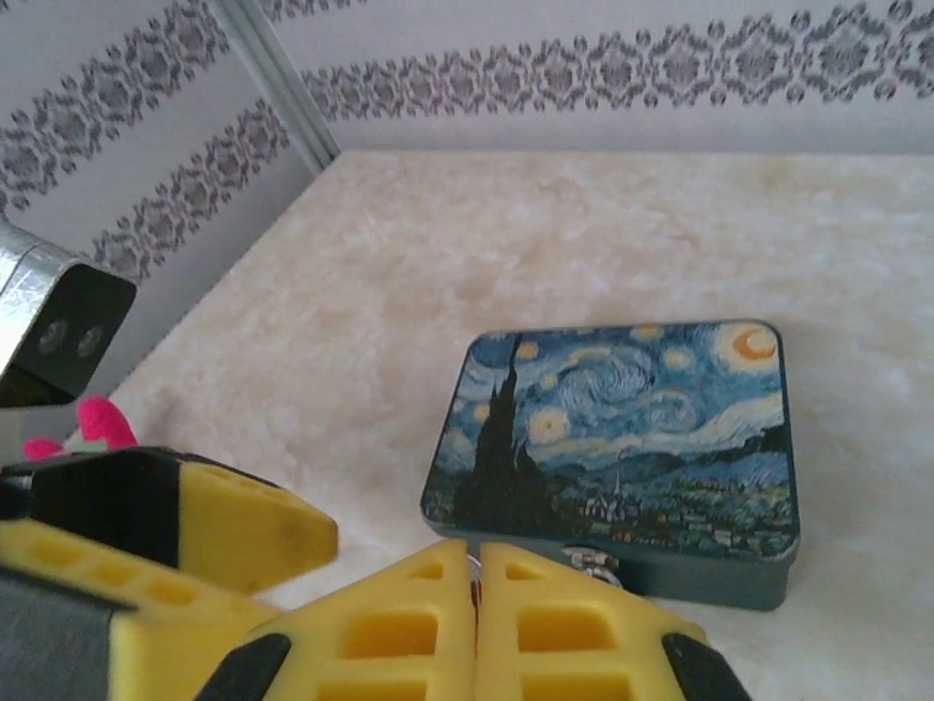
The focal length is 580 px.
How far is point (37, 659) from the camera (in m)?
0.096
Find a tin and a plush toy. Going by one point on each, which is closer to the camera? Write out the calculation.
Tin: pixel (623, 453), depth ≈ 27.8 cm
Plush toy: pixel (102, 422), depth ≈ 48.4 cm
Depths: 27.8 < 48.4
Closer: tin
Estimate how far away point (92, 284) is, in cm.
15.8
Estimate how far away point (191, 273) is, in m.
0.727
